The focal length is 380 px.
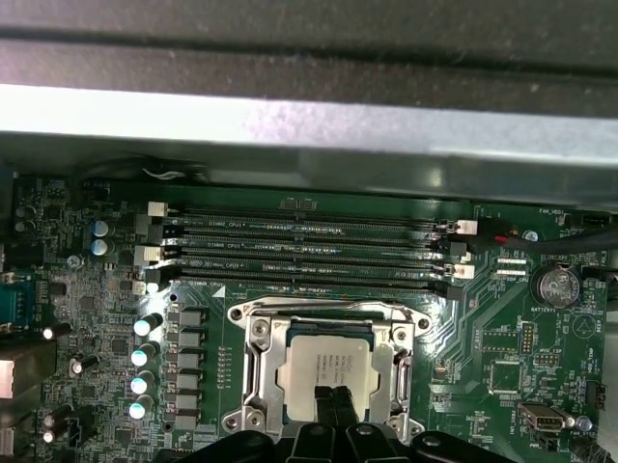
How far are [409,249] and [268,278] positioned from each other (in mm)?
72

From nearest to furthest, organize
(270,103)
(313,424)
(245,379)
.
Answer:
(270,103) → (313,424) → (245,379)

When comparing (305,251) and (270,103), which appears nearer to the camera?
(270,103)

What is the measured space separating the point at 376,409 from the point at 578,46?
18.0 centimetres

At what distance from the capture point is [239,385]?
19.2 cm

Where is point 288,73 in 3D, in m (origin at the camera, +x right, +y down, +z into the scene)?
(-0.002, -0.018, 0.043)

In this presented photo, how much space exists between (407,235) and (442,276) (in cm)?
2.6

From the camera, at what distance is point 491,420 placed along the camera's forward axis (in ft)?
0.640

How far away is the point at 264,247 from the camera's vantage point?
0.625 feet

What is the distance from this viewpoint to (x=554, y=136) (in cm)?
4.4

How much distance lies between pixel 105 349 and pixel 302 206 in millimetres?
123

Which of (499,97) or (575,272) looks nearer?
(499,97)

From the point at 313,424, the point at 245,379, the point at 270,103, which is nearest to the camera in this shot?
the point at 270,103

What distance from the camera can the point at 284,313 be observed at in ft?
0.622

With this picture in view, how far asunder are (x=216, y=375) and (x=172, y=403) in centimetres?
2.6

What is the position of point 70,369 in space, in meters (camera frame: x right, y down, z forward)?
(-0.117, 0.066, 0.186)

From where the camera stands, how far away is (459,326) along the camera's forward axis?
0.636 feet

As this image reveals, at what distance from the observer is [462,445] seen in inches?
3.95

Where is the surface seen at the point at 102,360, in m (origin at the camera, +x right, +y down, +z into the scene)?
(-0.104, 0.063, 0.191)

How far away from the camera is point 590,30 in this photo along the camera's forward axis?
4.1 centimetres

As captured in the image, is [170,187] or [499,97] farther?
[170,187]

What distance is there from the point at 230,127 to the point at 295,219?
0.483ft

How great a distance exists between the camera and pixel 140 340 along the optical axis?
191 mm
